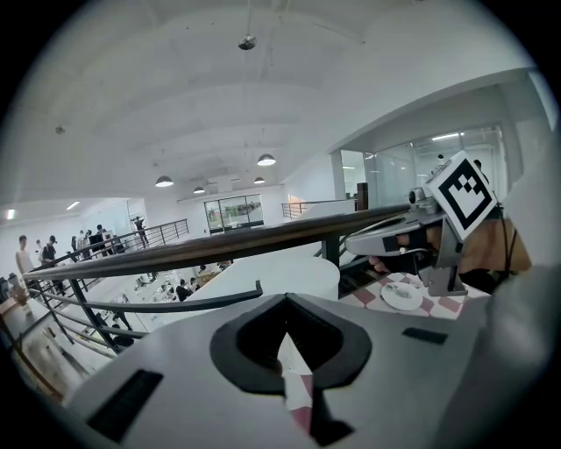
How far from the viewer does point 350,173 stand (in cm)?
360.4

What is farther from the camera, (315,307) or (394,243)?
(394,243)

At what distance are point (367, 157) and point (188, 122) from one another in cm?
506.1

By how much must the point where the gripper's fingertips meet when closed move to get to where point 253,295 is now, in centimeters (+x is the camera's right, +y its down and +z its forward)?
(-10.9, 19.2, 32.2)

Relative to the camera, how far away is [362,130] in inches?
68.29

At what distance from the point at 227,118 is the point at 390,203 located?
5.083 meters

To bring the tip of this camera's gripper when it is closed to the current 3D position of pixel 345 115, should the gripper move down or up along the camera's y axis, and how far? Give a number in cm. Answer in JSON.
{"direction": "up", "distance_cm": 208.3}

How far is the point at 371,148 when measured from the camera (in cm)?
288.4

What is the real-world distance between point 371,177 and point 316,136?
2094 mm

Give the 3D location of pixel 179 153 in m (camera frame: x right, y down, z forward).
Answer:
(-3.480, -2.463, 3.465)

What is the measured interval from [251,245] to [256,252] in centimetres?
2.9

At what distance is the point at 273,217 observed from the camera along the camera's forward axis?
637.9 cm

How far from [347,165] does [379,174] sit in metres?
1.076

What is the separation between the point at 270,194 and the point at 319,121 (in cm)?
404.5

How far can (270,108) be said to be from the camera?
2571 millimetres

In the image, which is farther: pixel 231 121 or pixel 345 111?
pixel 231 121

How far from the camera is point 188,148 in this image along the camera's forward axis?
3419 millimetres

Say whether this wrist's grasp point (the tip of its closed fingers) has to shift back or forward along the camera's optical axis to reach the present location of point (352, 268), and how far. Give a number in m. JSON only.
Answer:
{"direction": "forward", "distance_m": 0.406}

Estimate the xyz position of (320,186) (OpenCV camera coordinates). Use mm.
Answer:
(1114, -1186, 3711)

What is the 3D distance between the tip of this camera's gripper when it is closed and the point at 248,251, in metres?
0.294

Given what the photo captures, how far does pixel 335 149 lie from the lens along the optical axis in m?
2.713

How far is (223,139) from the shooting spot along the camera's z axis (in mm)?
3543

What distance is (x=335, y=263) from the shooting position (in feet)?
1.585

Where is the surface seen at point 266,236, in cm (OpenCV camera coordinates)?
(-4.6, 2.9, 38.9)

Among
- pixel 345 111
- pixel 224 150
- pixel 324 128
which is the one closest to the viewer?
pixel 345 111

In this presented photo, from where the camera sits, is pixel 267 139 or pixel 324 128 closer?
pixel 324 128

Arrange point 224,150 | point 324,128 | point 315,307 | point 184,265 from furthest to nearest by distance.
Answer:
1. point 224,150
2. point 324,128
3. point 184,265
4. point 315,307
